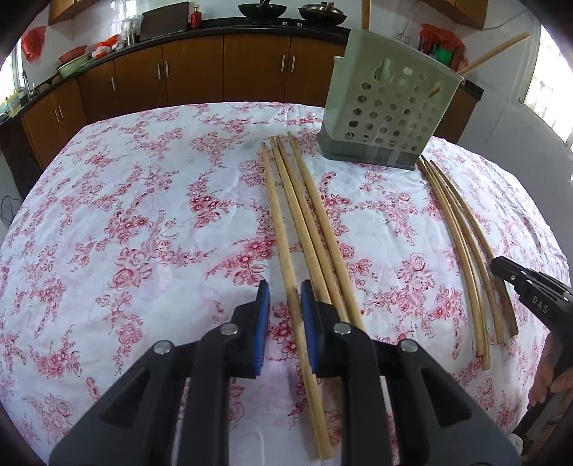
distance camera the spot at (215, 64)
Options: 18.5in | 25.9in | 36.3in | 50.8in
36.3in
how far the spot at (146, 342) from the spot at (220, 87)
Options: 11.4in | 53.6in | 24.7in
53.6in
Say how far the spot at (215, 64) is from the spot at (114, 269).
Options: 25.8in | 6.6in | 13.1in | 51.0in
51.0in
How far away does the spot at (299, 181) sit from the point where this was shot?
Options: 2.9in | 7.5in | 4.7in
7.5in
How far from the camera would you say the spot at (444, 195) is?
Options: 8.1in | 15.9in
8.1in
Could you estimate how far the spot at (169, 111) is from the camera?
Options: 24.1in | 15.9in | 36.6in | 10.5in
10.5in
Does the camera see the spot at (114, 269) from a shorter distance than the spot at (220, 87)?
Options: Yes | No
Yes
